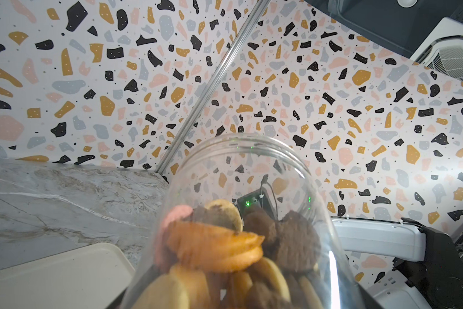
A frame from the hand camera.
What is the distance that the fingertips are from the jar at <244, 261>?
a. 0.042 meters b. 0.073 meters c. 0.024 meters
a.
